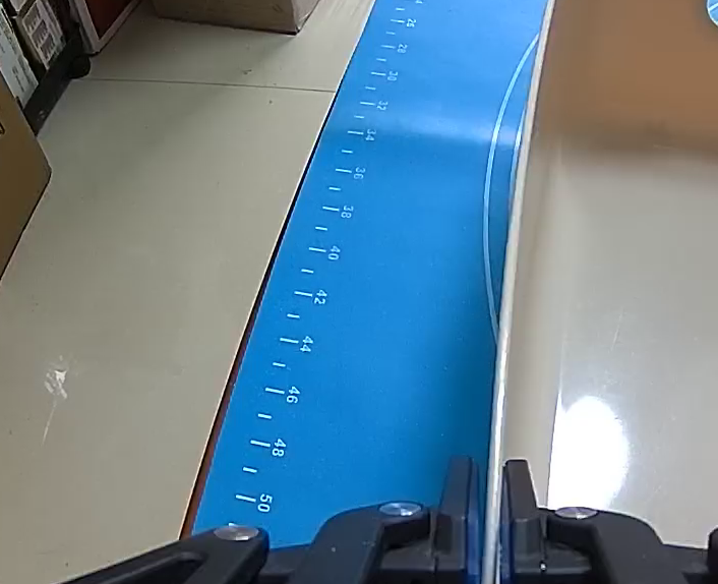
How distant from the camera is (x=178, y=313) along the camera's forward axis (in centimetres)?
81.9

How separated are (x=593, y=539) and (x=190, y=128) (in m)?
0.943

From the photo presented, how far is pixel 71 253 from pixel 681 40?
2.537 feet

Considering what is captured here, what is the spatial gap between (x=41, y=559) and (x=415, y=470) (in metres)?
0.596

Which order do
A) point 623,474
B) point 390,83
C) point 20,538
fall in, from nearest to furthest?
point 623,474 → point 390,83 → point 20,538

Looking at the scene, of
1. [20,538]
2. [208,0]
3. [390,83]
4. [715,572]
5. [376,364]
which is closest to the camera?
[715,572]

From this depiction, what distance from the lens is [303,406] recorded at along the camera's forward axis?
0.861 feet

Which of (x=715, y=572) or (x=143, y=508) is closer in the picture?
(x=715, y=572)

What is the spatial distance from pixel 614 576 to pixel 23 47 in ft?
3.354

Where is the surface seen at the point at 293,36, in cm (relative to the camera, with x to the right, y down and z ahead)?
(-10.3, -36.5, 105.1)

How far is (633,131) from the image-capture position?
0.300 m

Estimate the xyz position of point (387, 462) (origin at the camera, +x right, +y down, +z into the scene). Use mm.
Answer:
(9, 56, 248)

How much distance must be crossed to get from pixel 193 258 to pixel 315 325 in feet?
1.983

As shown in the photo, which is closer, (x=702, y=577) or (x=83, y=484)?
(x=702, y=577)

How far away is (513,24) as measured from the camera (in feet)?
1.174

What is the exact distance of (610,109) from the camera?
0.295 meters

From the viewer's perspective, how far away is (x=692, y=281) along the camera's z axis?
272mm

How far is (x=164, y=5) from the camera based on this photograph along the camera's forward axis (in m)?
1.076

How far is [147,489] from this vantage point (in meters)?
0.718

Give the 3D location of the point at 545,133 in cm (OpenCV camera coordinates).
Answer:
(7.3, -6.3, 29.1)

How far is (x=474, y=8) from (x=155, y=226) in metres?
0.604

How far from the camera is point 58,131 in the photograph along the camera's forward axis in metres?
0.987

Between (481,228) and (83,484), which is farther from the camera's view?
(83,484)
